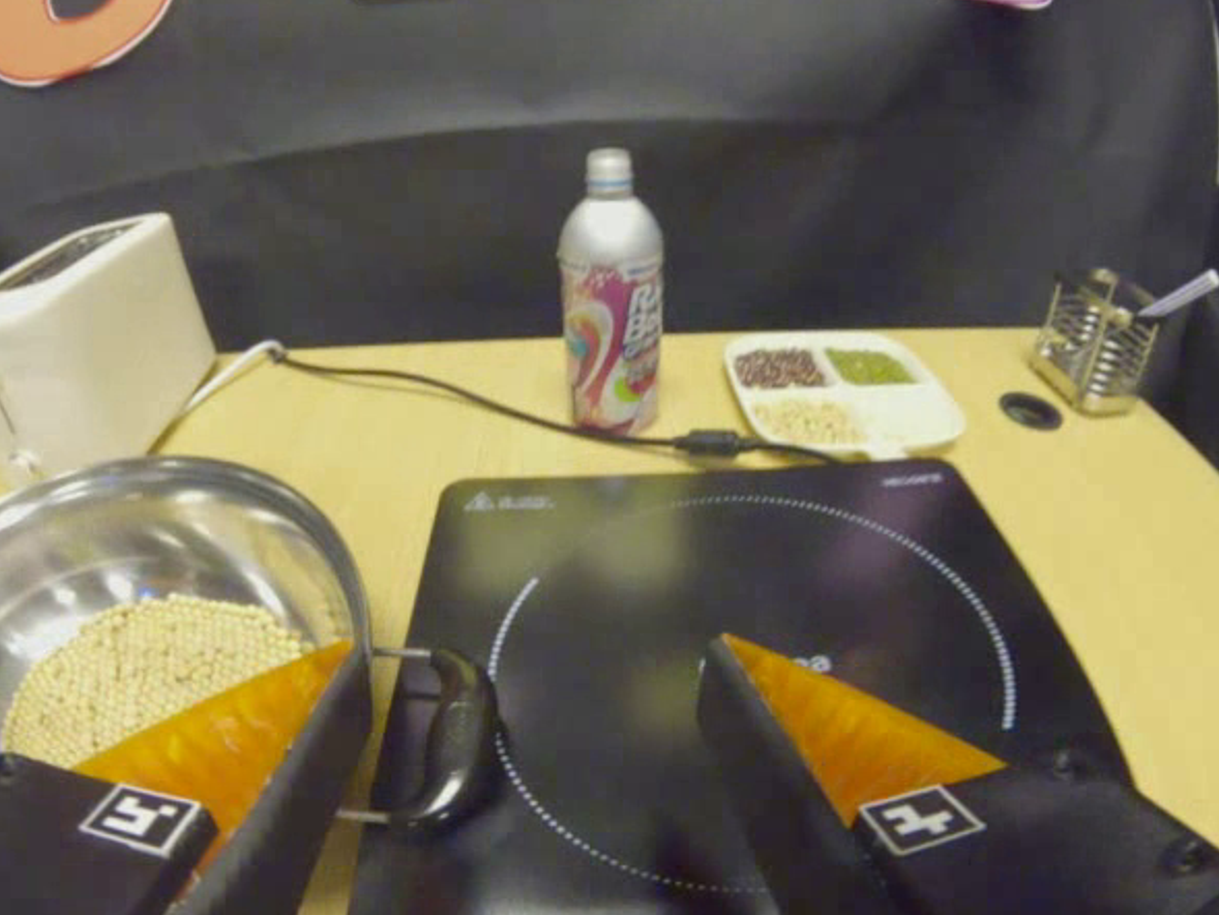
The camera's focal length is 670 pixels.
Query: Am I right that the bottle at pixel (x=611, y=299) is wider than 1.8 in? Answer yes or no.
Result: yes
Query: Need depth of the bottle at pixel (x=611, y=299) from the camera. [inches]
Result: 15.6 in
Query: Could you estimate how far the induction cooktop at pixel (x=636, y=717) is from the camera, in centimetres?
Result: 20.6 cm
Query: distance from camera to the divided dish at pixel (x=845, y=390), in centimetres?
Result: 44.9 cm
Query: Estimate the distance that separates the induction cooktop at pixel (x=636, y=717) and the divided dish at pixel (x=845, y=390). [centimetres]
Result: 33.9 cm
